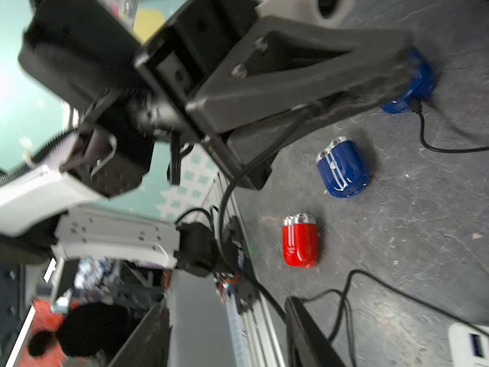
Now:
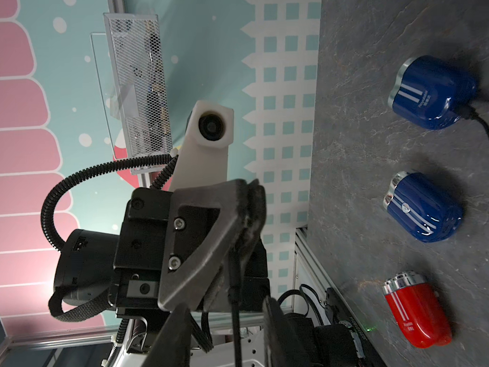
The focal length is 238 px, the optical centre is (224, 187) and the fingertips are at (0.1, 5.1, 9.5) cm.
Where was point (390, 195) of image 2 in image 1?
[326, 151]
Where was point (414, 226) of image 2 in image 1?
[332, 181]
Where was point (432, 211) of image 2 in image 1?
[350, 173]
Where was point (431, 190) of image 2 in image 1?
[357, 158]
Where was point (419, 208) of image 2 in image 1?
[342, 168]
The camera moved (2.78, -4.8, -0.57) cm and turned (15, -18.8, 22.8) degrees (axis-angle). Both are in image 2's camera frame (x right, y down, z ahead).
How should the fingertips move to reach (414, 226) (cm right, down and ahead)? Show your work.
Same point in image 1: (332, 181)
Lens distortion: small
Corrected for the turn = (332, 181) rotated by (-15, 18.8, -22.8) degrees = (445, 179)
Parallax in y = 179 - 226 = -47 px
Pixels from centre = 179 - 187 = -8 px
Depth = (focal length * move down - pixels from centre * move ahead) / parallax = (238 * (-4.8) - (-8) * (-0.57)) / (-47) = (-1142.4 - 4.56) / (-47) = -1146.96 / (-47) = 24.4 cm
Right of the camera ~ 19.5 cm
Down from the camera ~ 3.8 cm
Offset = (right, down, depth) - fingertips = (19.5, 3.8, 24.4) - (0.1, 5.1, 9.5) = (19.4, -1.3, 14.9) cm
If I closed now, would that point be between the fingertips? no
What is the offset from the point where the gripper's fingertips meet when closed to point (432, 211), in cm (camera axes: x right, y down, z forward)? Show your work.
Same point in image 1: (350, 173)
Lens distortion: small
Corrected for the turn = (350, 173) rotated by (-15, 18.8, -22.8) degrees = (464, 160)
Parallax in y = 160 - 211 = -51 px
Pixels from centre = 160 - 187 = -27 px
Depth = (focal length * move down - pixels from centre * move ahead) / parallax = (238 * (-4.8) - (-27) * (-0.57)) / (-51) = (-1142.4 - 15.39) / (-51) = -1157.79 / (-51) = 22.7 cm
Right of the camera = (x - centre x) * depth / focal length = (432 - 224) * 22.7 / 238 = 19.8 cm
Down from the camera = (y - centre y) * depth / focal length = (211 - 187) * 22.7 / 238 = 2.3 cm
Offset = (right, down, depth) - fingertips = (19.8, 2.3, 22.7) - (0.1, 5.1, 9.5) = (19.7, -2.8, 13.2) cm
If I closed now, would that point be between the fingertips? no
